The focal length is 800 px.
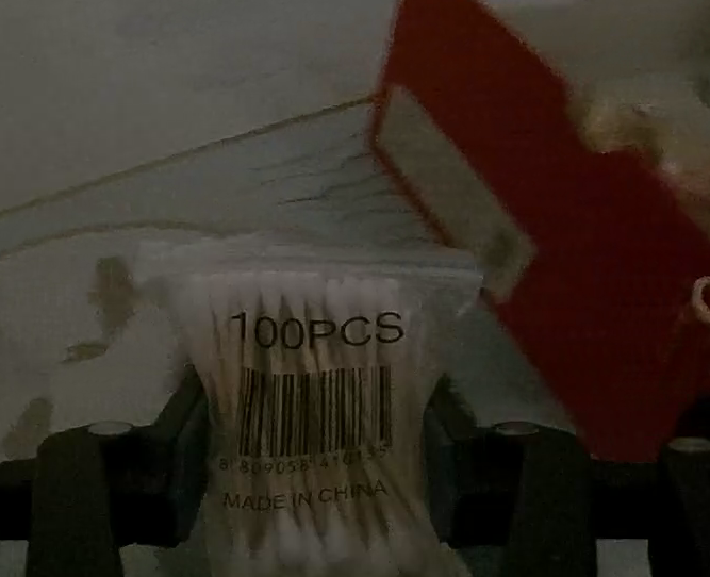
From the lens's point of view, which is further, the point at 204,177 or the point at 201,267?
the point at 204,177

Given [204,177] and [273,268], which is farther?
[204,177]

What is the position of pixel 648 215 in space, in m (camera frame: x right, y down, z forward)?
(0.092, -0.021, 0.238)

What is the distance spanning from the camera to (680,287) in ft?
0.770

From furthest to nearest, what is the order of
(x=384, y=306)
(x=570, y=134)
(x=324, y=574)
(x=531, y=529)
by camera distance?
(x=570, y=134)
(x=384, y=306)
(x=324, y=574)
(x=531, y=529)

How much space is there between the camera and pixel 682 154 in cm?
33.1

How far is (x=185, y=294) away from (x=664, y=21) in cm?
38.0

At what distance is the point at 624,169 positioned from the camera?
0.241 metres

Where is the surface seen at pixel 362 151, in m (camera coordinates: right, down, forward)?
(0.004, -0.064, 0.371)

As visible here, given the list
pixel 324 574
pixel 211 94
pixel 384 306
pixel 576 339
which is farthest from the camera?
pixel 211 94

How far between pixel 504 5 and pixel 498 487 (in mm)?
286

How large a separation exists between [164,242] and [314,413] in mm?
191

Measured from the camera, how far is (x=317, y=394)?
0.147 meters

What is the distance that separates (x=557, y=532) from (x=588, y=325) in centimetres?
20.5

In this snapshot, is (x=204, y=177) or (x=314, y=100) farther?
(x=314, y=100)

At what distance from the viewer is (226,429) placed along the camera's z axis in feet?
0.467

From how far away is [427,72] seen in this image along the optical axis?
312mm

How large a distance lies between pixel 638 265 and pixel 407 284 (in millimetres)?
119

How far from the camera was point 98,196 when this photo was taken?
1.066ft

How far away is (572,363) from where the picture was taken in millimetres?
292

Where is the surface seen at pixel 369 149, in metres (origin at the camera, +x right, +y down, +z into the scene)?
(0.007, -0.065, 0.372)

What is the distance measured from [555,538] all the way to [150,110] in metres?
0.323

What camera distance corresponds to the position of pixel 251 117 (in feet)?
1.218
